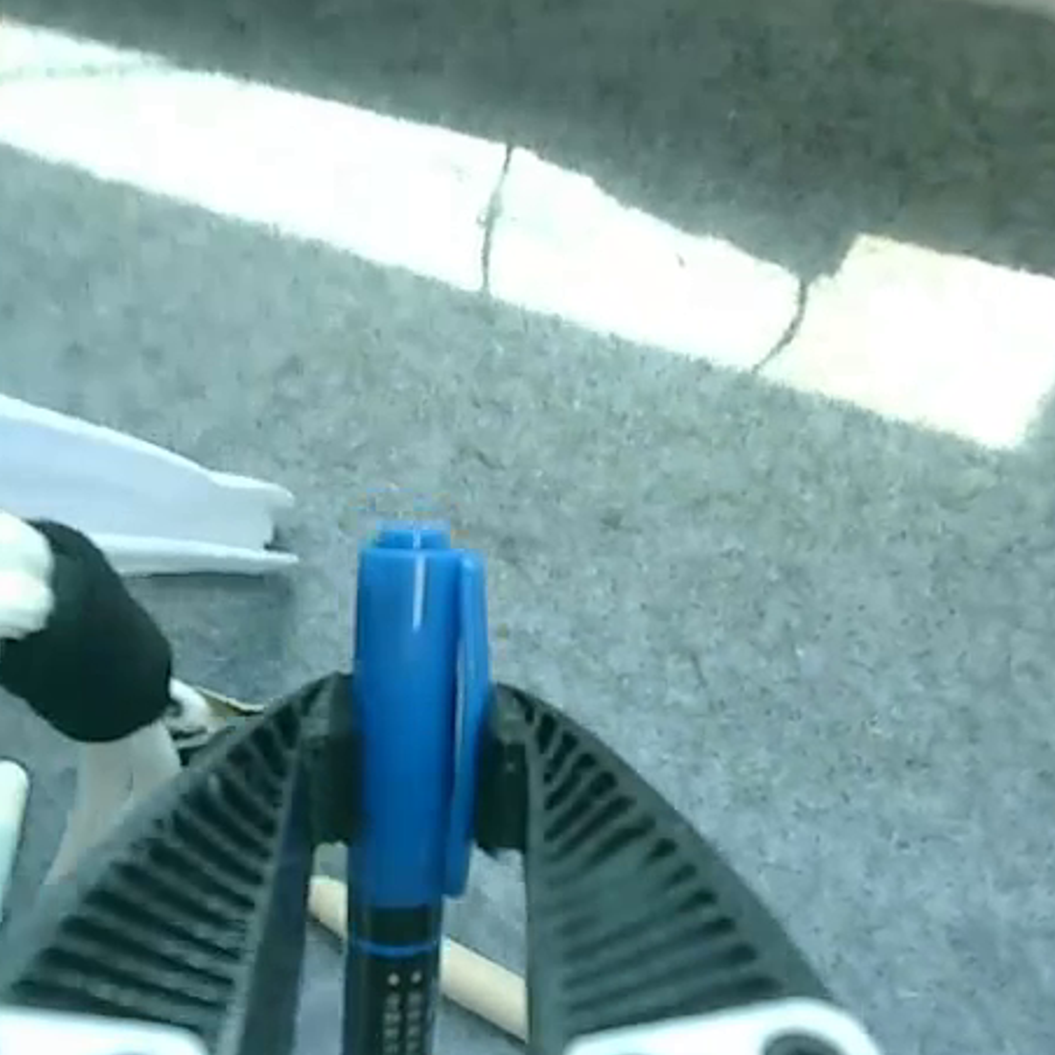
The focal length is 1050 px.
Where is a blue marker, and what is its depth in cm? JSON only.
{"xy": [421, 687], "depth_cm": 11.9}
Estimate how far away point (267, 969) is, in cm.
8.8
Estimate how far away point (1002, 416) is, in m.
0.29
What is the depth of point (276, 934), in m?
0.09
